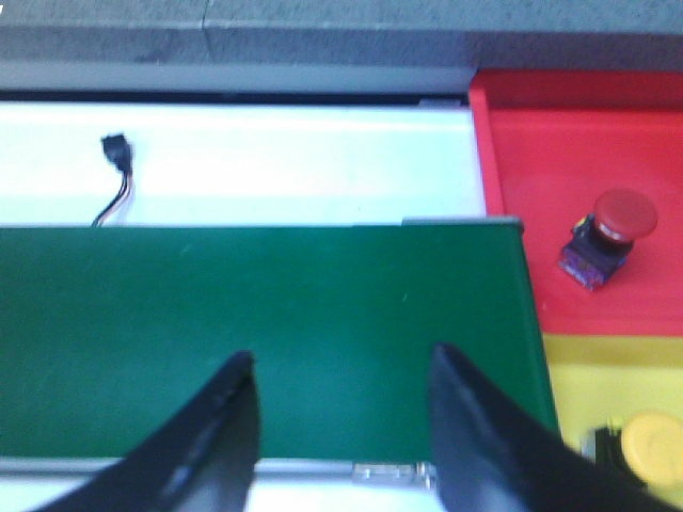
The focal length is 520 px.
Scanning the photo bottom row first and moving up, which gets encountered later, the red button seen at (624, 213) or the yellow button seen at (651, 434)?

the red button

To grab the red button seen at (624, 213), should the gripper head left or right in the camera's view?

right

